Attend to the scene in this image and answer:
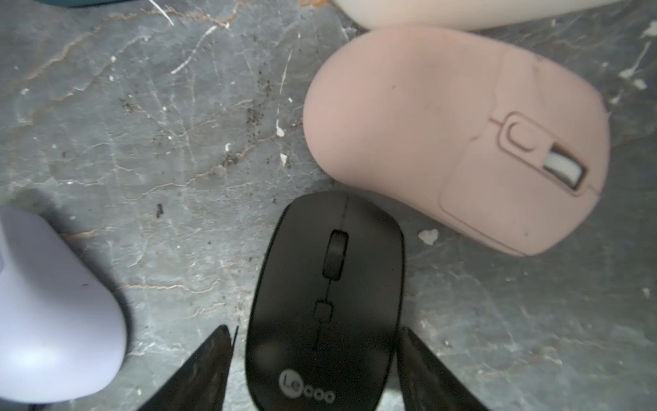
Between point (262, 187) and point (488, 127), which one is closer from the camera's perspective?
point (488, 127)

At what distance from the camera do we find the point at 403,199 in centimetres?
8.1

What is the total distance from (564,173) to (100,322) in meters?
0.20

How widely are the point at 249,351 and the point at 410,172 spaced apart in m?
0.08

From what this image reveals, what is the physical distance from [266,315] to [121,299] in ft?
0.33

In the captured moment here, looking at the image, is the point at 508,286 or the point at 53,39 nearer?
the point at 508,286

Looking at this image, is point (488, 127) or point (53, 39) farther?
point (53, 39)

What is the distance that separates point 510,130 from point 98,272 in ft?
0.66

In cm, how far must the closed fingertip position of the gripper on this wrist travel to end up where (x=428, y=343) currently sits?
5.2

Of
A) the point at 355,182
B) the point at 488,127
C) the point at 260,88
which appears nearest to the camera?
the point at 488,127

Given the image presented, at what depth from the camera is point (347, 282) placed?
8.7 centimetres

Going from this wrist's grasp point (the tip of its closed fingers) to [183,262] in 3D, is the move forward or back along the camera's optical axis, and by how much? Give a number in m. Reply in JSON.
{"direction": "forward", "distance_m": 0.027}

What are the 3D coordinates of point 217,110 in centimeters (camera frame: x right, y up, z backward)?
(-5.0, 4.5, -11.7)

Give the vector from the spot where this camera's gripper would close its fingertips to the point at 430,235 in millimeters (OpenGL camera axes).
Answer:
(51, 38, -8)

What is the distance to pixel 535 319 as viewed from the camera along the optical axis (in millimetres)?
99

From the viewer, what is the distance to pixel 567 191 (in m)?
0.07

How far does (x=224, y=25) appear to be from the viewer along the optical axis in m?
0.12

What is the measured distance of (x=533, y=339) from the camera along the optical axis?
9.9 cm

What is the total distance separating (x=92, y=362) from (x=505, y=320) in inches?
7.62

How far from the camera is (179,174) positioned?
0.12m

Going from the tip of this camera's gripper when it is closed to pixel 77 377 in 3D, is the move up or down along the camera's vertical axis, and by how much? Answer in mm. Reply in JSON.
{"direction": "down", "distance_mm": 27}

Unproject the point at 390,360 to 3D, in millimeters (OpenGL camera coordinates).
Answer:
(27, -52, -83)

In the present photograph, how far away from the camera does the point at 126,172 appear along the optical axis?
12.6cm

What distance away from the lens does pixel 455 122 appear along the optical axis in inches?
2.75

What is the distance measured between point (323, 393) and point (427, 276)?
62 millimetres

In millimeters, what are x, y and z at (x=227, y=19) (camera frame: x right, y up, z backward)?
(-44, 87, -115)

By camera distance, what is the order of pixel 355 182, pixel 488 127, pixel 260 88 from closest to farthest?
pixel 488 127, pixel 355 182, pixel 260 88
